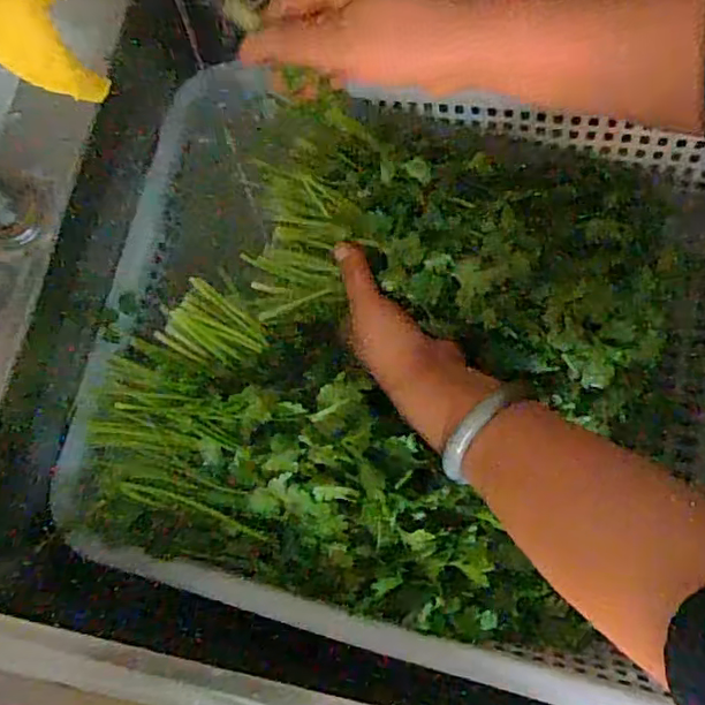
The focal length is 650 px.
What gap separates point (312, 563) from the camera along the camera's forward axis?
40.1 cm

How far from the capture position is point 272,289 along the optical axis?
0.460 m

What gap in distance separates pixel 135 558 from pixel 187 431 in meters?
0.089

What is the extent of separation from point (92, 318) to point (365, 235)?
0.201 metres

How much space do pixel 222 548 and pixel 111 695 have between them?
0.108 metres

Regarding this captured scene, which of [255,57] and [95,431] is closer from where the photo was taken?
[255,57]

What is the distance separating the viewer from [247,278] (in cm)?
46.3

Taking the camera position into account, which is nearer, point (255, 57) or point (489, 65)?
point (489, 65)

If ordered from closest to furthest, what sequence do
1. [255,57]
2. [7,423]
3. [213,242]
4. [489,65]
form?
[489,65], [255,57], [7,423], [213,242]

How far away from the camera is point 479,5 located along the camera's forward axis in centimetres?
32.6

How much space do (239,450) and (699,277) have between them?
34.7 cm

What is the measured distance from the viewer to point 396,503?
15.05 inches

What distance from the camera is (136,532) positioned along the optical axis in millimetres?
430

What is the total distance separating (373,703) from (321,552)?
9.2 centimetres

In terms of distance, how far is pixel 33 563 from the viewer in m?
0.410

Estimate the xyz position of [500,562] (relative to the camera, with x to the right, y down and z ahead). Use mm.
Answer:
(89, 126, 389)

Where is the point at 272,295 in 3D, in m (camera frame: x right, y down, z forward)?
(-0.057, -0.040, 0.459)

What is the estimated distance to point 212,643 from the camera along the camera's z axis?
36.1 cm

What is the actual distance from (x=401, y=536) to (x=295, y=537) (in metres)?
0.069

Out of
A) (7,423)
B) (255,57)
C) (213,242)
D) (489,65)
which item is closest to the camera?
(489,65)

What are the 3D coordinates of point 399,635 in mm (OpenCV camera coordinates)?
(27, 165, 379)

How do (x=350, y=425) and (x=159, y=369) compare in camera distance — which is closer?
(x=350, y=425)

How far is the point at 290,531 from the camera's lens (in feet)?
1.337
